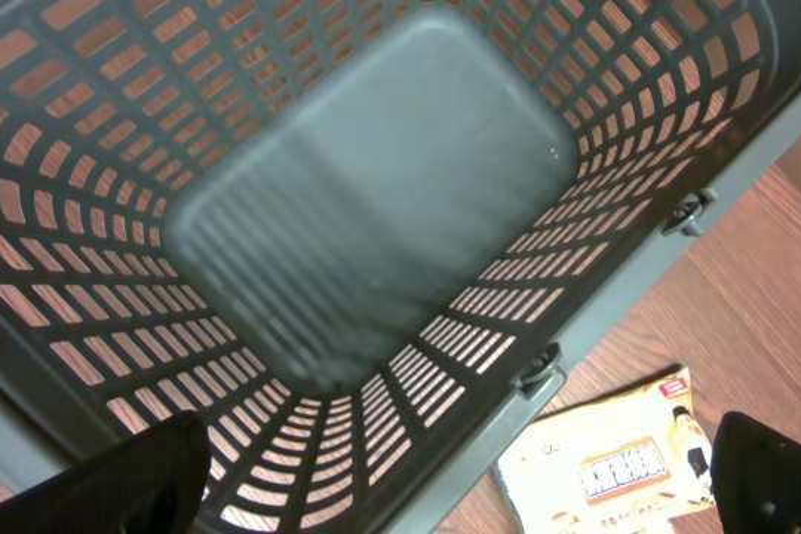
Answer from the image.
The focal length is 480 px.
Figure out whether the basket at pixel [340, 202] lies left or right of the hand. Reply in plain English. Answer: Should be left.
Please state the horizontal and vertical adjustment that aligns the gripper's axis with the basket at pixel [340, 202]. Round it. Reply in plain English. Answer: Move 10 cm left and 7 cm down.
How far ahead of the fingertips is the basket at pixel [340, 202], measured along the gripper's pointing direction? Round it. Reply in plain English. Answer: 36 cm from the fingertips.
